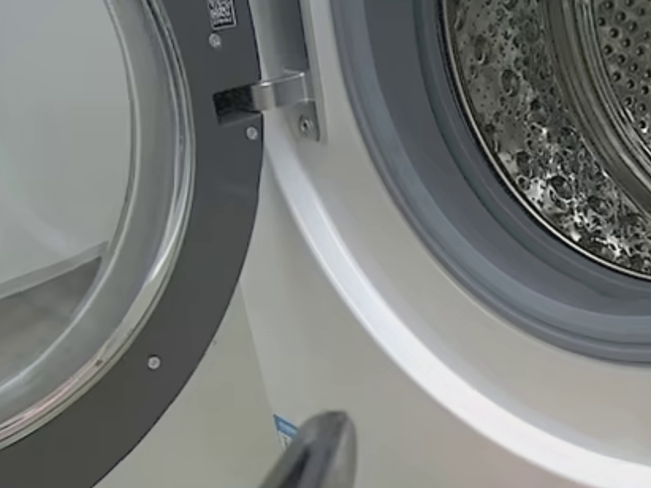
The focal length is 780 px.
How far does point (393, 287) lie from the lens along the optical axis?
52.0cm

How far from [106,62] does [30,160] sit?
64mm

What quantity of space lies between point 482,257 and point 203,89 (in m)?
0.18

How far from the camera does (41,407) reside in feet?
1.45

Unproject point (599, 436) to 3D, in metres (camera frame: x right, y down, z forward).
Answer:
(0.155, 0.106, 0.424)

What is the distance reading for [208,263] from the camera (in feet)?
1.65

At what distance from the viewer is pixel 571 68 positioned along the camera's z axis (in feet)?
2.48

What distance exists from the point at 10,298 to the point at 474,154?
0.904 ft

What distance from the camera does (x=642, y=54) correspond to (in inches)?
28.61

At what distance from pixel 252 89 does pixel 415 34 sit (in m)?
0.10

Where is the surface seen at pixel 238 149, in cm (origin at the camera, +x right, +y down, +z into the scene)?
(-4.9, -5.4, 50.1)

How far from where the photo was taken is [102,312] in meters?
0.47

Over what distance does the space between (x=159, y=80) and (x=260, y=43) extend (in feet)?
0.24

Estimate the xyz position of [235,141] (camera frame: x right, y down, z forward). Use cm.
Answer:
(-5.1, -5.8, 49.8)

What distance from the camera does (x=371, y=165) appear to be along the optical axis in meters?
0.50

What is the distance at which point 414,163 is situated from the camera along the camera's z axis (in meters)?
0.47

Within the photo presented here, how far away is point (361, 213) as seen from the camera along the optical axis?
20.47 inches

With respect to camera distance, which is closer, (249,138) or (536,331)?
(536,331)

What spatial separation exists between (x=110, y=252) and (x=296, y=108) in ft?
0.47
